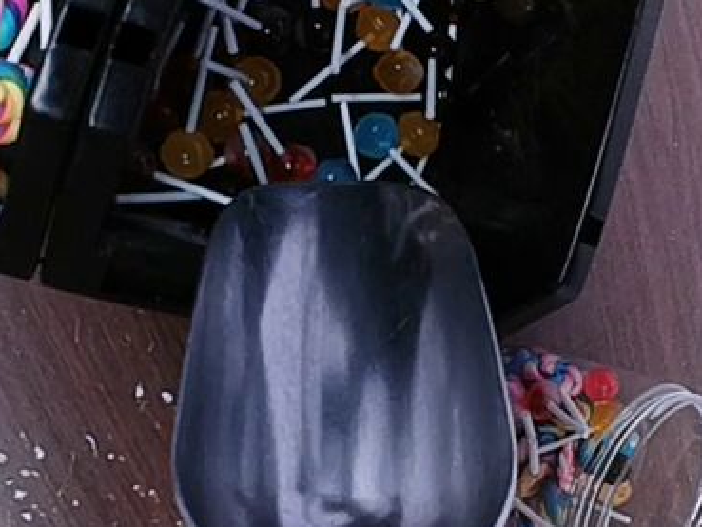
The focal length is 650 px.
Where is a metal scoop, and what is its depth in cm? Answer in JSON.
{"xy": [343, 446], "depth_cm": 9.5}
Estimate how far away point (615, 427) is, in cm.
19.2
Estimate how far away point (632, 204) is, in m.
0.310
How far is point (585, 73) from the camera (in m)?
0.159
